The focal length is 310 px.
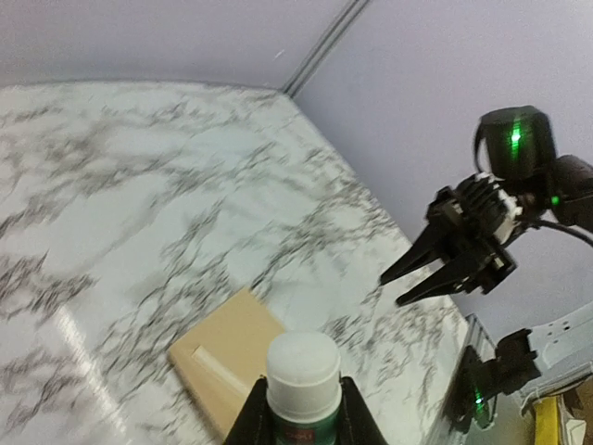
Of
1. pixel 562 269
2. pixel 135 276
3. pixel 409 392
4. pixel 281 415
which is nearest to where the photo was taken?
pixel 281 415

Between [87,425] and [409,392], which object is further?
[409,392]

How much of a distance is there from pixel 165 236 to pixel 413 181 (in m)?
0.541

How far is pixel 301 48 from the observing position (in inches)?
26.48

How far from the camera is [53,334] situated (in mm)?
191

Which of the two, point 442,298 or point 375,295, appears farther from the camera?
point 442,298

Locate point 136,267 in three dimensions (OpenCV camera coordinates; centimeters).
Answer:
(-16.2, 3.8, 27.5)

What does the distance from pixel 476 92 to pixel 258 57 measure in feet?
1.551

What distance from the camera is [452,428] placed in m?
0.384

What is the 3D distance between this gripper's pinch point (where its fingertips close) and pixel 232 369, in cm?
20.8

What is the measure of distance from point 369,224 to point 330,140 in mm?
289

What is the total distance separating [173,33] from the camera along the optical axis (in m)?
0.434

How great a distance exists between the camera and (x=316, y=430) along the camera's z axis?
0.224 ft

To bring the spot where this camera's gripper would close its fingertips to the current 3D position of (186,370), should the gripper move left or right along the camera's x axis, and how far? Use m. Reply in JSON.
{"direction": "left", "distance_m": 0.104}

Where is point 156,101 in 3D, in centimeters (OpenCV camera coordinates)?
(-23.3, -20.3, 43.4)

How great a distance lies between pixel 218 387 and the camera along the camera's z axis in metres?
0.254

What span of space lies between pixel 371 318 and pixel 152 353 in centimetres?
29.9

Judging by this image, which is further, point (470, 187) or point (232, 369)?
point (232, 369)

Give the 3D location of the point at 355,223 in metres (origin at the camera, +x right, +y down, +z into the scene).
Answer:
(0.095, -0.009, 0.555)

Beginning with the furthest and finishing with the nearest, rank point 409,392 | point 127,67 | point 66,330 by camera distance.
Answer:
point 127,67
point 409,392
point 66,330

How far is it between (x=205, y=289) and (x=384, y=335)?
0.872ft

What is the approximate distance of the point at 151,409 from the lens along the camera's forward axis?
208 mm

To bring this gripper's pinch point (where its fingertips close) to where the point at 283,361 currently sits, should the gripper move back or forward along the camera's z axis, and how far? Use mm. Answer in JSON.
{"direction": "back", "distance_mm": 28}

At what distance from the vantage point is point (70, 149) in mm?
295

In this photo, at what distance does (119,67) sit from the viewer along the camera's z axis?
41.5 centimetres

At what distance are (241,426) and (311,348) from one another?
2.7cm

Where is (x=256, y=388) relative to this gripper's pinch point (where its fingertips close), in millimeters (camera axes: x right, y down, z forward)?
(-15, -6, -9)
